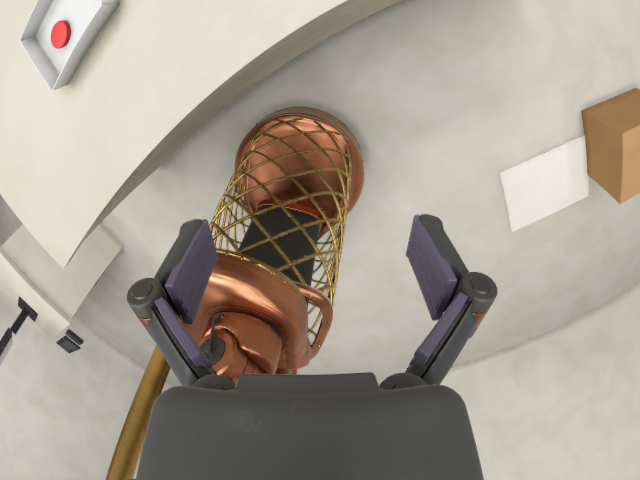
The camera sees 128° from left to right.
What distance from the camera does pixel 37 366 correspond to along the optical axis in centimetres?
201.6

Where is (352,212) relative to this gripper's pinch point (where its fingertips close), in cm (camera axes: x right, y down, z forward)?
(17.0, -13.9, 131.8)

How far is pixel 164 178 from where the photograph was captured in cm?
140.8

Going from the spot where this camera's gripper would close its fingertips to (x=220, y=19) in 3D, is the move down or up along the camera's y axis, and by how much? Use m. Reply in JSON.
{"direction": "up", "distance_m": 0.325}

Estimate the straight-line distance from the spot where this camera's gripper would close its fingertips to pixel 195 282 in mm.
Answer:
57

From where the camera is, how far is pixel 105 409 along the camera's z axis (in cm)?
258.3

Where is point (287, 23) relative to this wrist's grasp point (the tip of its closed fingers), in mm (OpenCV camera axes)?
(-42, -305, 188)

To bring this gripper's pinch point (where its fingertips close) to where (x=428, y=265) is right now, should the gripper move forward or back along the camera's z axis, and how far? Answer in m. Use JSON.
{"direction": "back", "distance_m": 0.024}

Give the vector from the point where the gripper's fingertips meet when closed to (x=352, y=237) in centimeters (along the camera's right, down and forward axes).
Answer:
(18.1, -1.2, 141.9)

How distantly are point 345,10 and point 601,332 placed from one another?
313.0 cm

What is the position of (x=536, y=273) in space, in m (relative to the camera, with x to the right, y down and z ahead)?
(1.519, 0.235, 1.605)

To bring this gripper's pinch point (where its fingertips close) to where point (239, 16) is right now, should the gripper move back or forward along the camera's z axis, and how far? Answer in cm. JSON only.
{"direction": "forward", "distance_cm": 18.1}

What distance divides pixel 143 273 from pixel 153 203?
75.6 cm

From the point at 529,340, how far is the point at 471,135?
7.271 feet

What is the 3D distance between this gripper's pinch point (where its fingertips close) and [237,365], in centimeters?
38.2

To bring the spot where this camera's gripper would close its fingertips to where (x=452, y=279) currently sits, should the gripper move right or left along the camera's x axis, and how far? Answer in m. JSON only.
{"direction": "right", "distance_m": 0.052}

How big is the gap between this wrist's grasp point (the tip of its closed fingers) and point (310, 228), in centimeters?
99.7

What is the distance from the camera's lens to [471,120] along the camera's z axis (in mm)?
1080

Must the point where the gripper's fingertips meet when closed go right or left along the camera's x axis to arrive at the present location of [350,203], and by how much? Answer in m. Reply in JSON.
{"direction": "right", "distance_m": 0.133}

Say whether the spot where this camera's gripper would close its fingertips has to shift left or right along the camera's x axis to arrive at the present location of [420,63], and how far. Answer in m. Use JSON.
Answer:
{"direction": "right", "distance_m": 0.412}
